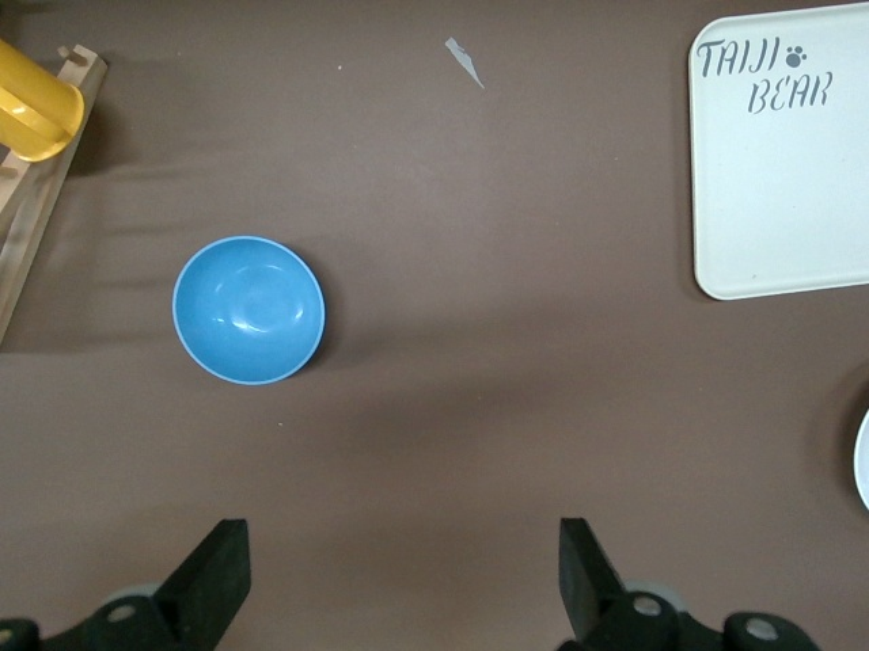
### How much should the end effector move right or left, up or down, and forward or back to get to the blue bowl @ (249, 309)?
0.175 m left; 0.052 m up; 0.353 m forward

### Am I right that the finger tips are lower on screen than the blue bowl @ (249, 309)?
yes

